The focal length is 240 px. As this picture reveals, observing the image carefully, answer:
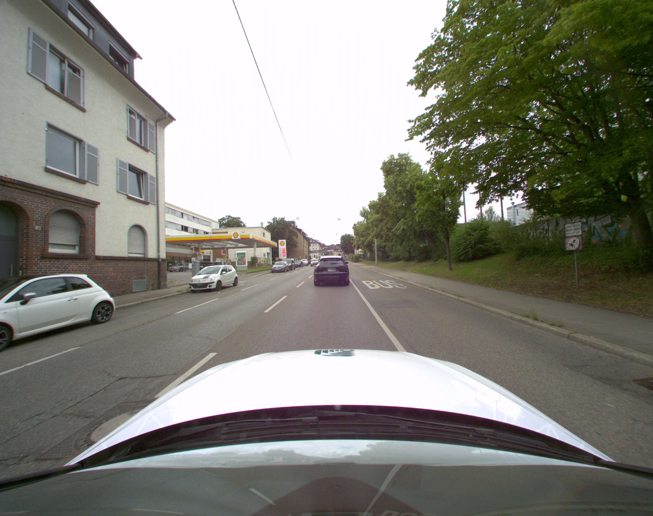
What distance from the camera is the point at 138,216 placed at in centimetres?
1336

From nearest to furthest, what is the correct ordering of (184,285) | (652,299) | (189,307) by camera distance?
1. (652,299)
2. (189,307)
3. (184,285)

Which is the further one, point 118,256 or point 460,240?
point 460,240

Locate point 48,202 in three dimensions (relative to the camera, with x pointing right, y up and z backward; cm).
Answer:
(-1048, 196, -906)

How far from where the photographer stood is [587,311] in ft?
18.0

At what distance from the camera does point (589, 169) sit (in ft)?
18.9

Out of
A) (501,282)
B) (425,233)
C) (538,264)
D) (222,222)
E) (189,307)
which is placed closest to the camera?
(189,307)

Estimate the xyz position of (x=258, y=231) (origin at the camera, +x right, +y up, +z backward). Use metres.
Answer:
(-18.51, 6.18, -62.29)

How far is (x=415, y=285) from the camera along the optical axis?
12629mm

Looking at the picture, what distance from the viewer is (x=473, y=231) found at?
1779 cm

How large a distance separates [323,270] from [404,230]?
38.4ft

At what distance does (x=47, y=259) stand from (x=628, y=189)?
748 inches

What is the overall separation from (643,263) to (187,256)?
56.2 m

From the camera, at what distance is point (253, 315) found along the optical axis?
6718 mm

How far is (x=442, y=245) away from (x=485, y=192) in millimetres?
11224

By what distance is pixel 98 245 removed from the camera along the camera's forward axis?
36.1 ft

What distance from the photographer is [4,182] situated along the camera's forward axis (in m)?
7.77

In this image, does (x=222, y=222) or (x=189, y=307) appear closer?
(x=189, y=307)

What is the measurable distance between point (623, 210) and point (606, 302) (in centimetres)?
323

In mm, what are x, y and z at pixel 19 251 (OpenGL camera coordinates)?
(-10726, 161, -8395)

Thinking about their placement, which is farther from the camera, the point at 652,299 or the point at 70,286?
the point at 70,286

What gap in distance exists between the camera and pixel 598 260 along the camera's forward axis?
924 centimetres

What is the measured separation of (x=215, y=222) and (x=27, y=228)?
60.4 meters
